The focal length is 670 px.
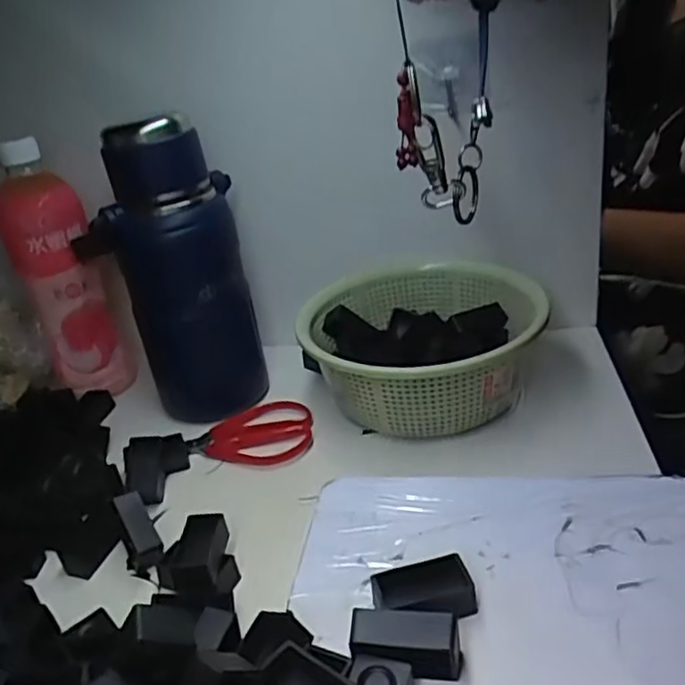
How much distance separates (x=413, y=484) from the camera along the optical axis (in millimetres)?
369

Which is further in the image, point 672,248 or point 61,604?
point 672,248

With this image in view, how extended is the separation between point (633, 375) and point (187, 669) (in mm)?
848

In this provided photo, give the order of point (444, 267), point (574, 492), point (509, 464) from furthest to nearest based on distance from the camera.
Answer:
point (444, 267)
point (509, 464)
point (574, 492)

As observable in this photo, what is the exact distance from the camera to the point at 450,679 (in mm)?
265

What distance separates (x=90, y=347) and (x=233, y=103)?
9.02 inches

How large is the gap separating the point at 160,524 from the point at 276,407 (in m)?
0.12

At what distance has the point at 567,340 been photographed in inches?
21.63

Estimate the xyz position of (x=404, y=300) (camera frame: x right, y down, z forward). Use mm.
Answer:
(52, -36, 559)

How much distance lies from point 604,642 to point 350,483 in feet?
0.50

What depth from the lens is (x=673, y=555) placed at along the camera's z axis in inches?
11.96

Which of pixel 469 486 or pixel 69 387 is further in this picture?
pixel 69 387

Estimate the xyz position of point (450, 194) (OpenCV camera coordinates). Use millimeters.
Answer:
(62, -85, 384)

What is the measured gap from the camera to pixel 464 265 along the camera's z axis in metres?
0.54

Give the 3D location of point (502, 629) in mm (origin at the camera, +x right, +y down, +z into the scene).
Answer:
(68, 122, 283)

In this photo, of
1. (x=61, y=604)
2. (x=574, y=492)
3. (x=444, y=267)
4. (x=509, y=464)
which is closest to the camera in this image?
(x=574, y=492)

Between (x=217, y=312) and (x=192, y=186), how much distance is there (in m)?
0.09

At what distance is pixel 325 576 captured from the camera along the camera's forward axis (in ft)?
1.05

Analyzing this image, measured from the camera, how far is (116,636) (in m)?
0.33

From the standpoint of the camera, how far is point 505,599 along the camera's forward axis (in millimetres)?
297

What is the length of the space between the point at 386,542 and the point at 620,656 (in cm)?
11.6

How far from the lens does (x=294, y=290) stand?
2.404 feet

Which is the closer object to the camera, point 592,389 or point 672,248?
point 592,389
